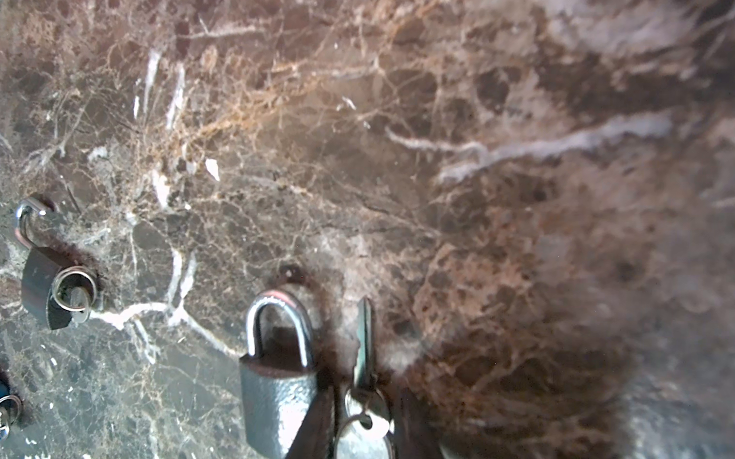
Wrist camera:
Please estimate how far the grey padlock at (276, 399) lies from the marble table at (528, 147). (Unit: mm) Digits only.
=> 96
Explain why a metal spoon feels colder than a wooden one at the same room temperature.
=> Metal conducts heat away from your hand faster than wood does, so it feels colder.
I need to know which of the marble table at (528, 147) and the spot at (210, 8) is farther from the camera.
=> spot at (210, 8)
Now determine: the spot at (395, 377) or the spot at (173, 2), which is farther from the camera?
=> spot at (173, 2)
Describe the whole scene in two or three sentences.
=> A brown marble-patterned surface with white and rust-coloured veins fills the view. A grey padlock lies near the bottom centre beside a silver key held between two dark gripper fingers. Another padlock with a ring lies at the left, and part of a blue object with a ring shows at the lower left edge.
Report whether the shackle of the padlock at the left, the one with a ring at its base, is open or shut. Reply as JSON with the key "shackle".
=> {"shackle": "open"}
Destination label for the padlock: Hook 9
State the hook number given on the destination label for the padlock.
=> The padlock should go on hook number 9.
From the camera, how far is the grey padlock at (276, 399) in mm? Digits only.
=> 100
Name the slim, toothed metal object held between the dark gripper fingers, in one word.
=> Key
